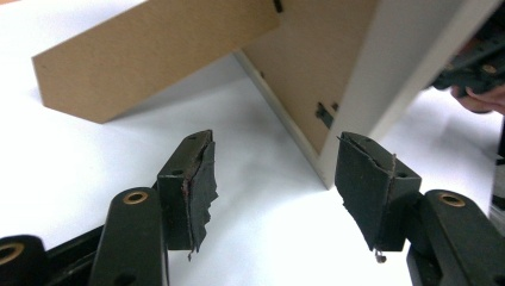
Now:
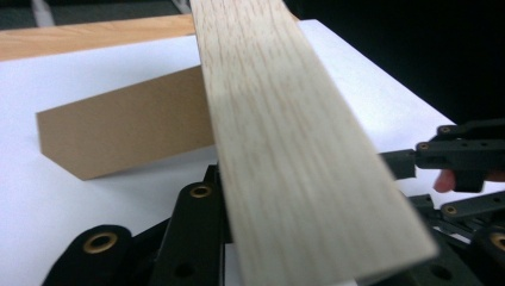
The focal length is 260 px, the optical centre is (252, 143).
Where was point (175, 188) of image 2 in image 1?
[192, 116]
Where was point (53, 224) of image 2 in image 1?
[88, 166]
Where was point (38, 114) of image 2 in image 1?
[35, 58]
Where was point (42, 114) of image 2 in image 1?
[40, 58]
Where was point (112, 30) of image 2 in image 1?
out of view
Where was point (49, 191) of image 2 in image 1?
[69, 138]
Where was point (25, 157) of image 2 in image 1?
[25, 113]
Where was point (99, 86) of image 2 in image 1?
[70, 34]
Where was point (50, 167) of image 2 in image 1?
[58, 118]
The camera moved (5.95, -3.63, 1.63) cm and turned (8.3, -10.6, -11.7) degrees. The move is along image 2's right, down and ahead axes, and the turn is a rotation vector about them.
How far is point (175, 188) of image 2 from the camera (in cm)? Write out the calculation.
Match in image 1: (192, 116)
Lens distortion: small
Corrected for the turn = (192, 116) rotated by (-8.3, 10.6, 11.7) degrees = (244, 147)
Shift in x = 244 − 175 = 69 px
Pixels from centre = 244 − 252 = -8 px
Depth = (focal length × move right − pixels from centre × move ahead) / shift = (260 × 5.95 − (-8) × 1.63) / 69 = (1547 − (-13.04)) / 69 = 1560.04 / 69 = 22.6 cm
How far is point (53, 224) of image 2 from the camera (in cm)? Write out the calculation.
Match in image 1: (88, 166)
Lens distortion: small
Corrected for the turn = (88, 166) rotated by (-8.3, 10.6, 11.7) degrees = (142, 174)
Shift in x = 142 − 53 = 89 px
Pixels from centre = 142 − 252 = -110 px
Depth = (focal length × move right − pixels from centre × move ahead) / shift = (260 × 5.95 − (-110) × 1.63) / 89 = (1547 − (-179.3)) / 89 = 1726.3 / 89 = 19.4 cm
